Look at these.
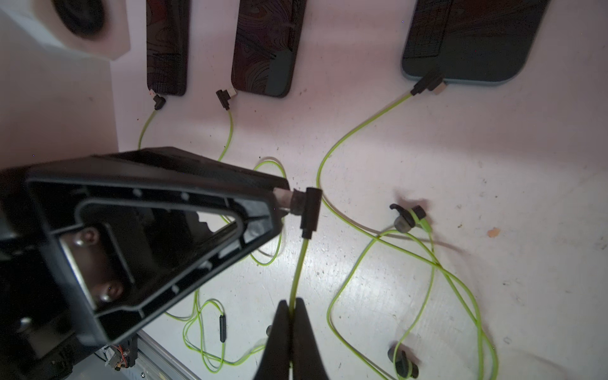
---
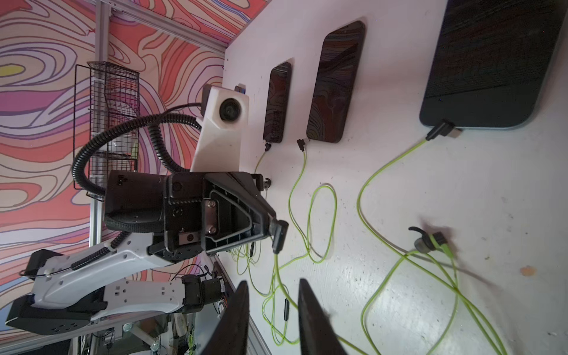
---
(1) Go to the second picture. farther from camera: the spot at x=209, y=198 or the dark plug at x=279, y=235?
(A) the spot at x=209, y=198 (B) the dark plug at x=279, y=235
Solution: (A)
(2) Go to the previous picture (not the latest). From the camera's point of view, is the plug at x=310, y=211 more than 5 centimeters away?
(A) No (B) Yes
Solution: (B)
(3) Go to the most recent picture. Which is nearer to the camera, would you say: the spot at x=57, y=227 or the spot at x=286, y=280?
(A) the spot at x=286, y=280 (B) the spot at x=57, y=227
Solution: (A)
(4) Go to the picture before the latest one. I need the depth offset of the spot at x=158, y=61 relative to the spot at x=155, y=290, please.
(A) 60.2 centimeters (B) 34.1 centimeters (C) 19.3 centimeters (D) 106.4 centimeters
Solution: (C)
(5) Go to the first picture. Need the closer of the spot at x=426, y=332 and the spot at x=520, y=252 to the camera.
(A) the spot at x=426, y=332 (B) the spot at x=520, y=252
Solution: (B)
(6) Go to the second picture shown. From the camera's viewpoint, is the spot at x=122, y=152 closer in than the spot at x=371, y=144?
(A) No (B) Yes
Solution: (A)
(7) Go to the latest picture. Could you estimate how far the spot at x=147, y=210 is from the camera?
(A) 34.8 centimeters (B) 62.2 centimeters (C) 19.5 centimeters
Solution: (C)
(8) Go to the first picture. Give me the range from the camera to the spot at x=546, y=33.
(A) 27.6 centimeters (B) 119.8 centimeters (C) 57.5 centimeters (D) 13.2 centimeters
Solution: (D)
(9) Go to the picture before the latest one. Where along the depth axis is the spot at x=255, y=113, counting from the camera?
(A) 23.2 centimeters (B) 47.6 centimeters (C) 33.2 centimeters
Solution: (A)
